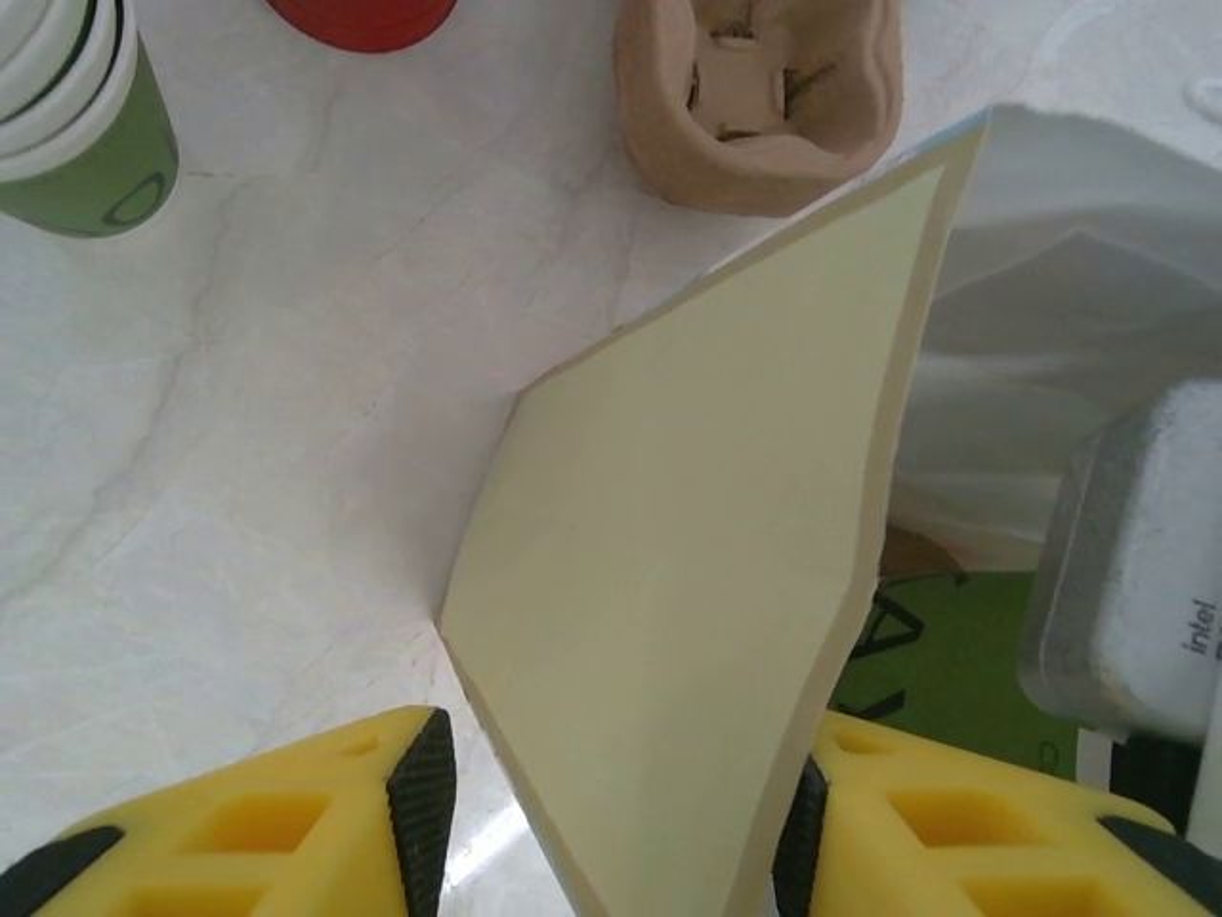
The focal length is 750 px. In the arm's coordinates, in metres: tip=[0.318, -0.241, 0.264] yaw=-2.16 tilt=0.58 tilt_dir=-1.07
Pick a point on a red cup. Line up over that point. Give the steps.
Red cup: pixel (371, 27)
Where the gripper would land: (439, 571)
Gap right in the picture ≈ -0.031 m
Gap up in the picture ≈ 0.225 m
Picture right, in the arm's axes = (cos(yaw), sin(yaw)) = (cos(-2.16), sin(-2.16)) = (-0.556, -0.831)
Picture up, in the arm's axes = (-sin(yaw), cos(yaw)) = (0.831, -0.556)
Move = gap right * picture right + gap up * picture up = -0.031 * (-0.556, -0.831) + 0.225 * (0.831, -0.556) = (0.204, -0.099) m
Goal = tip + move = (0.318, -0.241) + (0.204, -0.099) = (0.522, -0.340) m
Length of the move = sqrt(0.204^2 + (-0.099)^2) = 0.227 m
Lined up already (within 0.02 m)? 0.227 >= 0.02, so no
